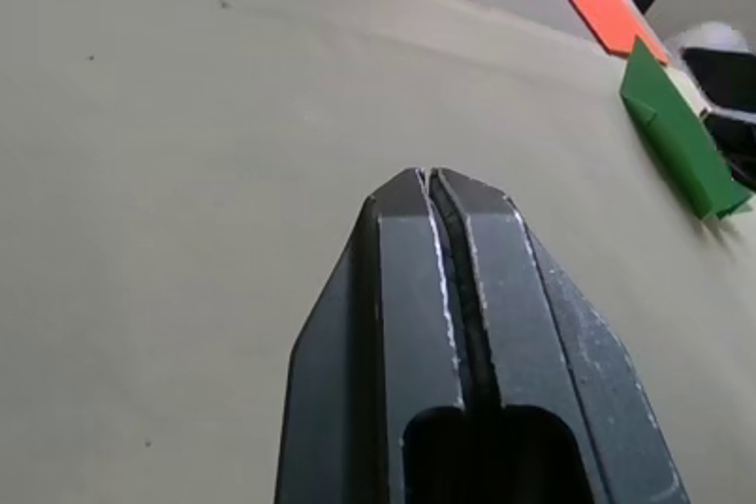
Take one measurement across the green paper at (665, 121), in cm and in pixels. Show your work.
Real size ≈ 12.5 cm
Opposite edges: (627, 67), (730, 213)
Size in the image = √((730 − 627)² + (213 − 67)²) = 179 px
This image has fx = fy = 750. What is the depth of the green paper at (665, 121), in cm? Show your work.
Distance = focal length × real size ÷ size in the image = 750 × 12.5 ÷ 179 = 52.4 cm
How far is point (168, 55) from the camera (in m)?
0.246
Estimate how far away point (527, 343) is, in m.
0.066
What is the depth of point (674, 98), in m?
0.511
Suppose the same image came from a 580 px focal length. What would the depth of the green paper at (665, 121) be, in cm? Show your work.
Distance = focal length × real size ÷ size in the image = 580 × 12.5 ÷ 179 = 40.5 cm
